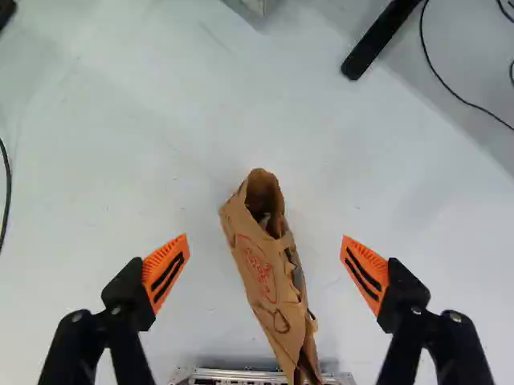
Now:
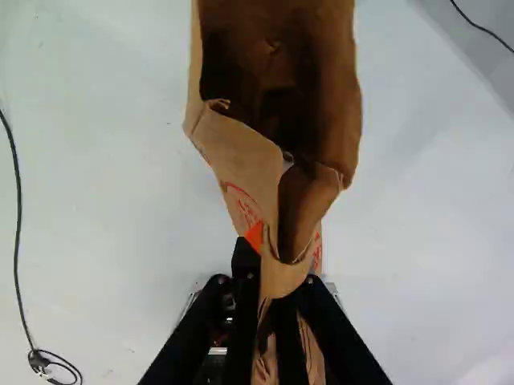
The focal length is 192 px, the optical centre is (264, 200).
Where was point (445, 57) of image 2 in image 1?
[443, 130]
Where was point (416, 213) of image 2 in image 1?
[437, 284]
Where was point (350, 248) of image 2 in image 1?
[368, 325]
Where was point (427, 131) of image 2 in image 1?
[436, 197]
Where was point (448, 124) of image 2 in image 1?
[456, 191]
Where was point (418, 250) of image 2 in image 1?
hidden
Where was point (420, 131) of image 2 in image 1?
[429, 197]
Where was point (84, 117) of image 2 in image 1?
[91, 170]
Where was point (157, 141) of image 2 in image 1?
[160, 197]
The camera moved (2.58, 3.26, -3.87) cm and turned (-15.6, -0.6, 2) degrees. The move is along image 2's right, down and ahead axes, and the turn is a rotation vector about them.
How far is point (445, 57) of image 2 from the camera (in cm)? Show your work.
Match in image 1: (443, 130)
Lens distortion: too large to triangulate
Depth by eye ≈ 53.8 cm
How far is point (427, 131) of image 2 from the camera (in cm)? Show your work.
Match in image 1: (436, 197)
Lens distortion: small
Without the rotation = (436, 197) rotated by (15.6, 0.6, -2) degrees = (447, 136)
Shift in x = 447 - 427 = 20 px
Pixels from centre = 447 - 264 = 183 px
Depth = (focal length × move right - pixels from centre × move ahead) / shift = (192 × 2.58 - 183 × (-3.87)) / 20 = (495.36 - (-708.21)) / 20 = 1203.57 / 20 = 60.2 cm
